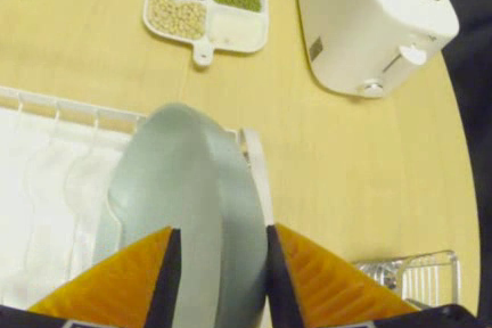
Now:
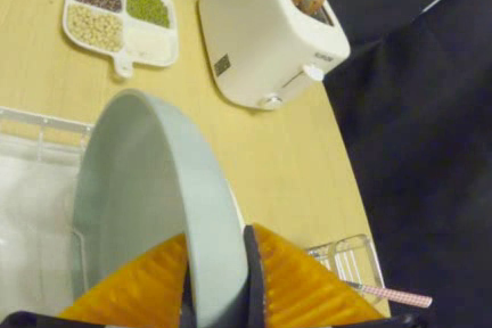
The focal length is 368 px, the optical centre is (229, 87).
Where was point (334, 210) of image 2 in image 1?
[439, 211]
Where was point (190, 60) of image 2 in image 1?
[283, 44]
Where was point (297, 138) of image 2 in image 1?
[409, 131]
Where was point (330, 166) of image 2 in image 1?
[444, 164]
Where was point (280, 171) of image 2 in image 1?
[382, 168]
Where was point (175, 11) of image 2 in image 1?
out of view
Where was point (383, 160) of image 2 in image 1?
out of view
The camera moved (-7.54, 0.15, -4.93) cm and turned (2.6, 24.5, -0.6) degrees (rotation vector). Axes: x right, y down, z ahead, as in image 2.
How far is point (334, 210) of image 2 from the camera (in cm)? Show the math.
Match in image 1: (439, 211)
Lens distortion: too large to triangulate
Estimated depth ≈ 53.3 cm
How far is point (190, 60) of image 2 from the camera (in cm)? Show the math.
Match in image 1: (283, 44)
Lens distortion: too large to triangulate
Estimated depth ≈ 54.7 cm
